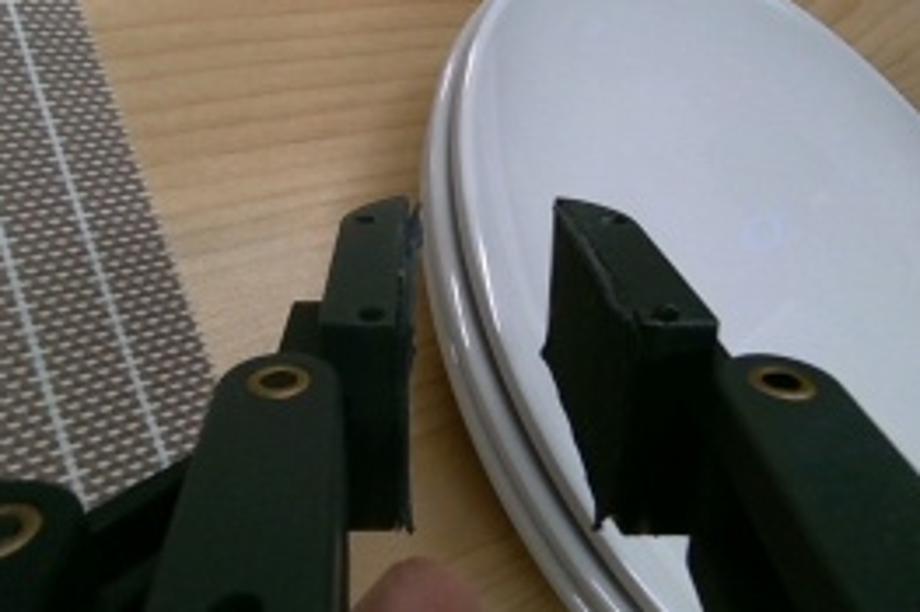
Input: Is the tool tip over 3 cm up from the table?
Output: Yes
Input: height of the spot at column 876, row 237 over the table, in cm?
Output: It's 1.5 cm up.
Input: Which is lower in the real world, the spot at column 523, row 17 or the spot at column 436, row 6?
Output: It's the spot at column 436, row 6.
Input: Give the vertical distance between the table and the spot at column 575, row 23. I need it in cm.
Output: It's 2.2 cm up.
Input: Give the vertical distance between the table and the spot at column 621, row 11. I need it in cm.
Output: Its height is 2.2 cm.
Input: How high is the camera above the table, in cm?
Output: The camera is at 12.7 cm.
